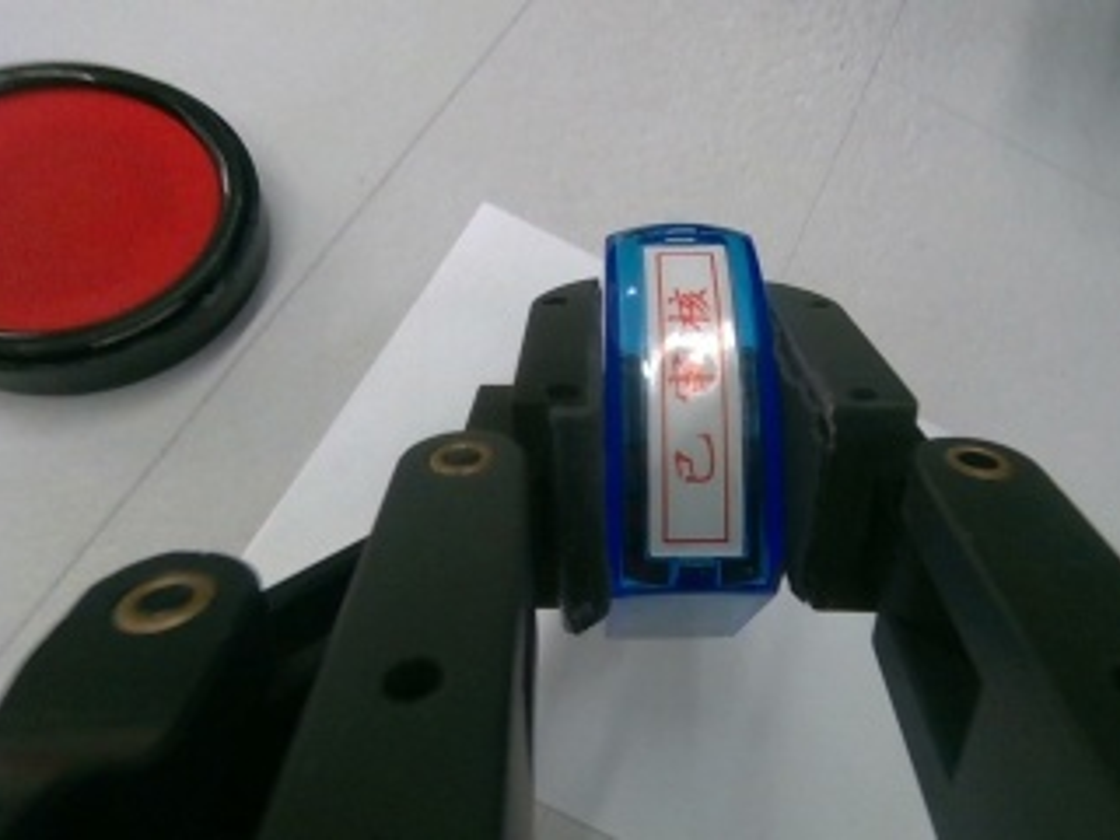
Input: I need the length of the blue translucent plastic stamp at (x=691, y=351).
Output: 0.052m.
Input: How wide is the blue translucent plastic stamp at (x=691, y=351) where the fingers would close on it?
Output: 0.020m.
